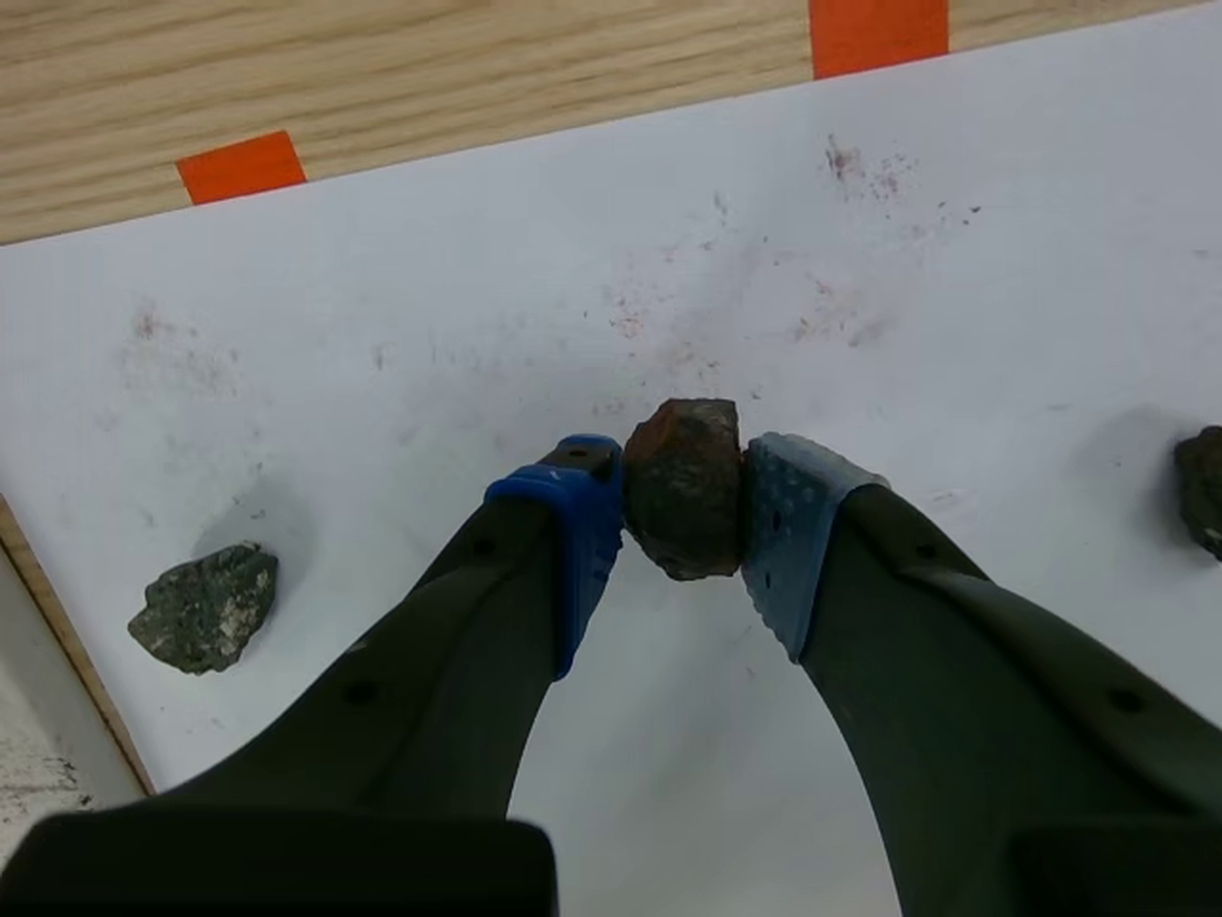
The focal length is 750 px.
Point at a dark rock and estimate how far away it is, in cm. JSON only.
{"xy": [205, 606], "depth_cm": 13.3}
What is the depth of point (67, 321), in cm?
13.2
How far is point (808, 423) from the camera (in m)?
0.135
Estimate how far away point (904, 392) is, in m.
0.132
